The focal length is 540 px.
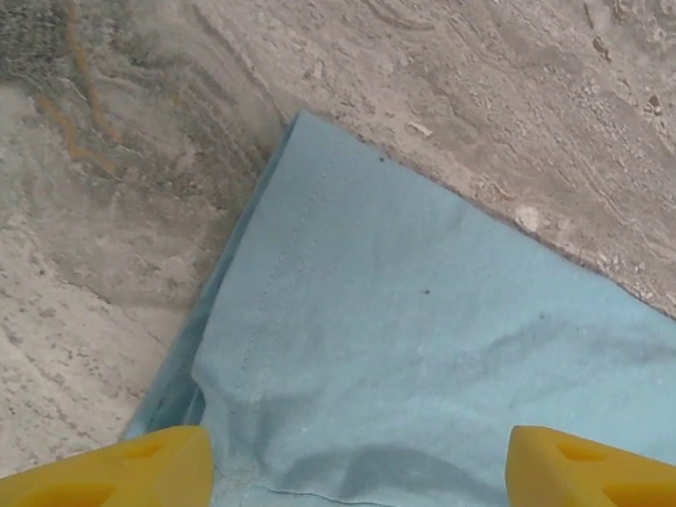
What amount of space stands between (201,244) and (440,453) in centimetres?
10.7

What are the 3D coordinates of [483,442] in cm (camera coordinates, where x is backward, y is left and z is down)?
(-18.7, -5.1, 6.7)

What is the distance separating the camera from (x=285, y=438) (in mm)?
167

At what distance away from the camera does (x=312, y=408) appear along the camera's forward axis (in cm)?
17.0

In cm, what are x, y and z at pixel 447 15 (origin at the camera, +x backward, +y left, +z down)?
(-19.6, -4.1, -8.8)

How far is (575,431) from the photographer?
0.199m

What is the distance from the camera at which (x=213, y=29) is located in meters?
0.170

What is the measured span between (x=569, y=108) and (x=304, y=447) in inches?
6.39

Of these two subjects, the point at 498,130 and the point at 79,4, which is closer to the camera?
the point at 79,4

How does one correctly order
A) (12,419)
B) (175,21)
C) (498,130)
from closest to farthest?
(12,419), (175,21), (498,130)

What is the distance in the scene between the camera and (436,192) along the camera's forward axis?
0.189 meters

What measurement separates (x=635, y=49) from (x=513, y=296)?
0.123 meters

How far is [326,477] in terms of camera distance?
0.170 m

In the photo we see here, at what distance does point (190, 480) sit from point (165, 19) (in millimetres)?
139

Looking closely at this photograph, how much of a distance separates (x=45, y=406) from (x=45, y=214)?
54 millimetres

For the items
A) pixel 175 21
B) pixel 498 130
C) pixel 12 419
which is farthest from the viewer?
pixel 498 130

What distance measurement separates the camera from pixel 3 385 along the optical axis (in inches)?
5.74

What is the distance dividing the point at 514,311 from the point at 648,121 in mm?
105

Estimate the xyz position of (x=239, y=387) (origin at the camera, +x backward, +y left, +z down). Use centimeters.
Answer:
(-16.4, 3.0, 4.1)

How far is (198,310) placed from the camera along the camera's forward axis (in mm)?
162

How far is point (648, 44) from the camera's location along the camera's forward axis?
0.225 m

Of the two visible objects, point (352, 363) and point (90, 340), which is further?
point (352, 363)

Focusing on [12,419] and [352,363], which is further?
[352,363]
